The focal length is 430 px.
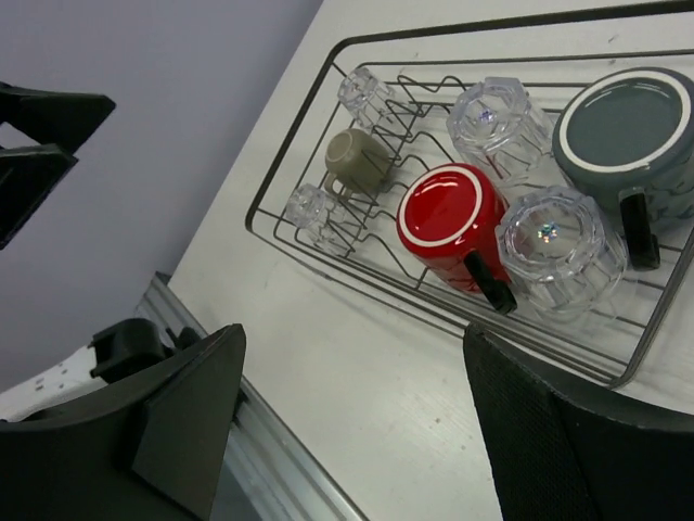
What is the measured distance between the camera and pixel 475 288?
372mm

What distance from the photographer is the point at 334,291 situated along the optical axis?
0.522m

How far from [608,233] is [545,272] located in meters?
0.043

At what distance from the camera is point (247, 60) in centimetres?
77.2

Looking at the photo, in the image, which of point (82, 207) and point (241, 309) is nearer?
point (241, 309)

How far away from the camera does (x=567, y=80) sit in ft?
1.375

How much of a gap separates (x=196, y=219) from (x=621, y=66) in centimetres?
70.5

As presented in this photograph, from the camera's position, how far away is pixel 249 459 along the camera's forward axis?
1.668ft

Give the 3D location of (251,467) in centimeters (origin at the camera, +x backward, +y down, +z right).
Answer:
(-50.4, 23.8, -12.5)

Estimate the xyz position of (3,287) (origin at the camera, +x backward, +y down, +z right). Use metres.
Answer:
(-0.659, 0.031, -0.551)

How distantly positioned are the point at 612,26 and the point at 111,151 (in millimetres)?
703

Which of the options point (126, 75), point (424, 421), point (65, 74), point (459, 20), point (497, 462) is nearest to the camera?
point (497, 462)

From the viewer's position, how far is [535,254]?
0.877 feet

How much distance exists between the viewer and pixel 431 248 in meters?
0.319

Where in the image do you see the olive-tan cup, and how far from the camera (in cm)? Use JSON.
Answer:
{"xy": [358, 160], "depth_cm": 47.3}

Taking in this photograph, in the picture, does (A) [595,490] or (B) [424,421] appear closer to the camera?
(A) [595,490]

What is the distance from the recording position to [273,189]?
0.680 metres

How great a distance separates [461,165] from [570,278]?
0.402 ft
